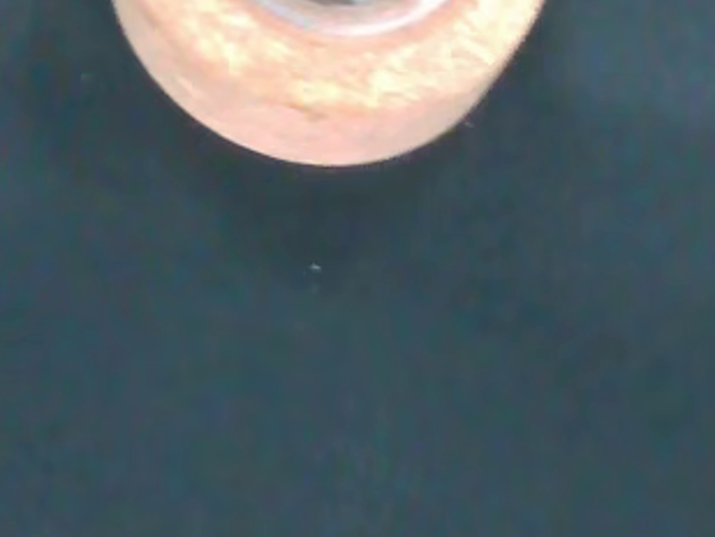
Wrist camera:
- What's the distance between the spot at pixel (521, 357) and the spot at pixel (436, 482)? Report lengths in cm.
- Between the spot at pixel (521, 357) and the spot at pixel (436, 482), the distance is 2.9 centimeters.
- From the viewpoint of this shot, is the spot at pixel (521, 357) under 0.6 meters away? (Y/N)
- Y
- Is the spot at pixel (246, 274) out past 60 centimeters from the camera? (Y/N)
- N
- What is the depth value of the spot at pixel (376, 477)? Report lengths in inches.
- The range from the camera to the spot at pixel (376, 477) is 10.0 inches.
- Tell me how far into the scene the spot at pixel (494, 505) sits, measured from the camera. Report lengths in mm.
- The distance from the camera to the spot at pixel (494, 505) is 256 millimeters.
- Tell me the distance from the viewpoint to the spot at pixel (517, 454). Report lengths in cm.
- The camera sees the spot at pixel (517, 454) at a depth of 25.9 centimeters.
